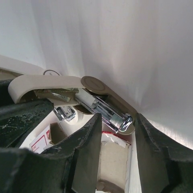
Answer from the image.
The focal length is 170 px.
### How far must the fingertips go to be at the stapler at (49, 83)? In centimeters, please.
~6.2 cm

